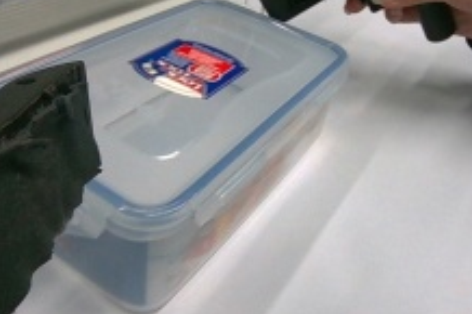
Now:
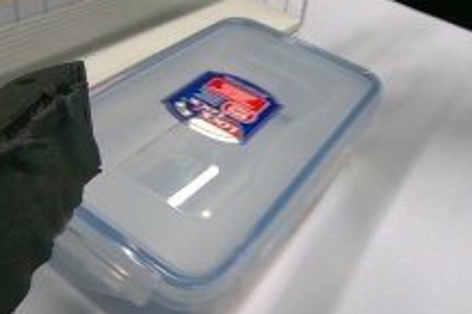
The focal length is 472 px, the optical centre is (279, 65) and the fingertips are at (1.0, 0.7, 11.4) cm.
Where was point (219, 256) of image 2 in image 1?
[177, 190]
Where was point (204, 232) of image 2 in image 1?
[163, 171]
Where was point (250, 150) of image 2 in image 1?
[213, 104]
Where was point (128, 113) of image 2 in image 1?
[95, 72]
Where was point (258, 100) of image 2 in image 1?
[224, 64]
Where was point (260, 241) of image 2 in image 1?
[218, 180]
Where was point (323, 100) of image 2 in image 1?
[290, 66]
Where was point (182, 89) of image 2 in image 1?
[150, 53]
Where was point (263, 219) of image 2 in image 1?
[222, 162]
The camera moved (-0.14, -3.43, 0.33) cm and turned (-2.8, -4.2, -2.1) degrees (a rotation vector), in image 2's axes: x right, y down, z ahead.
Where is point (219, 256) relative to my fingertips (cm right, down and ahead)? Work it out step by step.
Match in image 1: (177, 190)
Lens distortion: small
Corrected for the turn = (177, 190) rotated by (2.8, 4.2, 2.1) degrees = (210, 161)
Shift in y = 161 - 256 = -95 px
Pixels from centre = 161 - 65 = 96 px
Depth = (focal length · move down - pixels from centre · move ahead) / shift = (472 · (-3.43) - 96 · 0.33) / (-95) = (-1618.96 - 31.68) / (-95) = -1650.64 / (-95) = 17.4 cm
Right of the camera = (x - centre x) · depth / focal length = (219 - 279) · 17.4 / 472 = -2.2 cm
Down from the camera = (y - centre y) · depth / focal length = (256 - 65) · 17.4 / 472 = 7.0 cm
From the fingertips = (right, down, depth) - fingertips = (-2.2, 7.0, 17.4) - (1.0, 0.7, 11.4) = (-3.2, 6.3, 6.0) cm
Between the fingers? no
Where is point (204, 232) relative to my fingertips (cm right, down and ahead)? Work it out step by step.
Match in image 1: (163, 171)
Lens distortion: small
Corrected for the turn = (163, 171) rotated by (2.8, 4.2, 2.1) degrees = (197, 142)
Shift in y = 142 - 232 = -90 px
Pixels from centre = 142 - 65 = 77 px
Depth = (focal length · move down - pixels from centre · move ahead) / shift = (472 · (-3.43) - 77 · 0.33) / (-90) = (-1618.96 - 25.41) / (-90) = -1644.37 / (-90) = 18.3 cm
Right of the camera = (x - centre x) · depth / focal length = (204 - 279) · 18.3 / 472 = -2.9 cm
Down from the camera = (y - centre y) · depth / focal length = (232 - 65) · 18.3 / 472 = 6.5 cm
From the fingertips = (right, down, depth) - fingertips = (-2.9, 6.5, 18.3) - (1.0, 0.7, 11.4) = (-3.9, 5.8, 6.9) cm
Between the fingers? no
